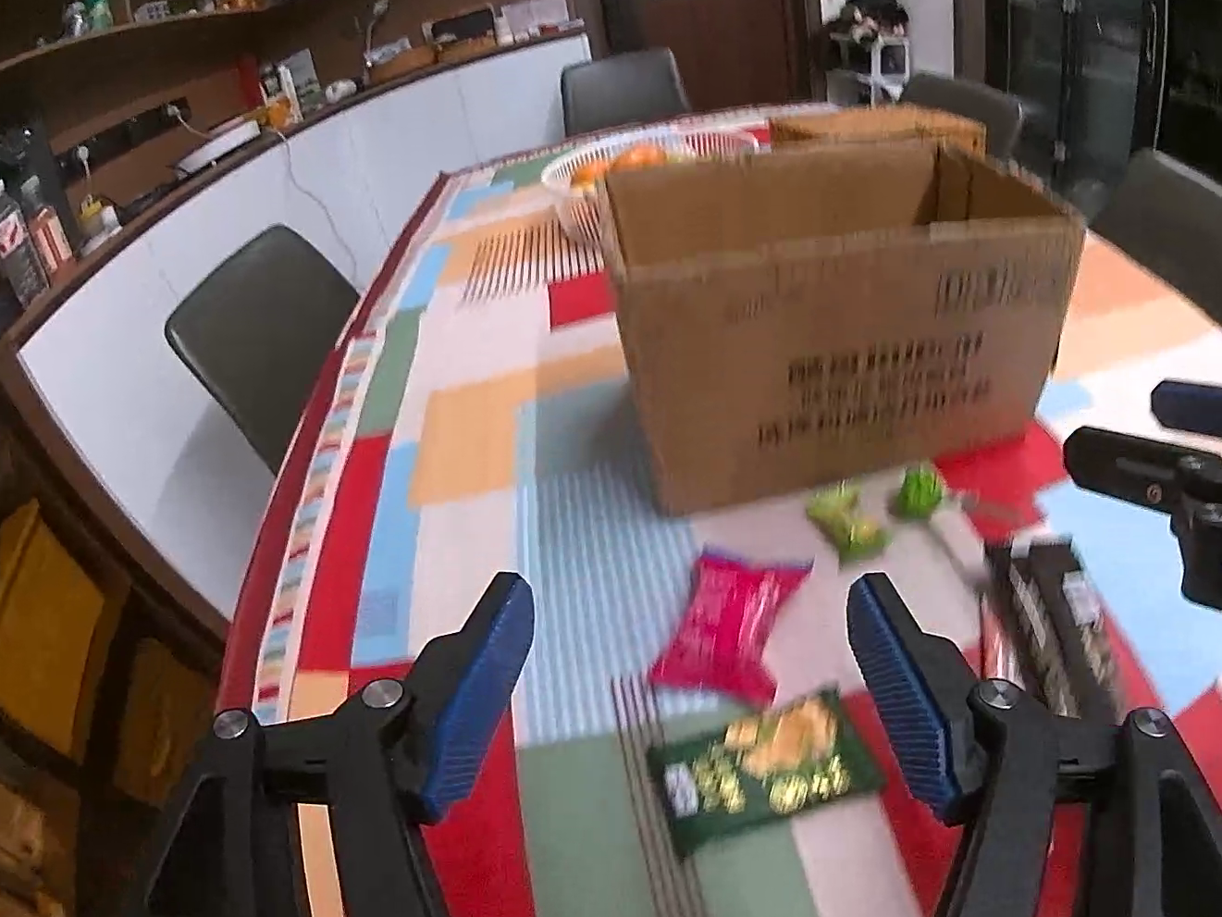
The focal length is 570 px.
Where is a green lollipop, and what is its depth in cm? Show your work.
Pixel: (919, 494)
Edge pixels: (906, 521), (934, 467)
Apparent size = √((934 − 906)² + (521 − 467)²) = 61 px
True size ≈ 3.2 cm
Distance = focal length × true size ÷ apparent size = 570 × 3.2 ÷ 61 = 29.9 cm
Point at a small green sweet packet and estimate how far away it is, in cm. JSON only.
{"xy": [846, 525], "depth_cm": 27.8}
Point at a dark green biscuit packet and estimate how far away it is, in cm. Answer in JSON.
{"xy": [766, 765], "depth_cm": 19.9}
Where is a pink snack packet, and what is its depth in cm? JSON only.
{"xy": [729, 626], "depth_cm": 23.3}
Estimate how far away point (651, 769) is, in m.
0.210
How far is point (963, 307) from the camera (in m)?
0.237
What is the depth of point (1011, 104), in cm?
66.1
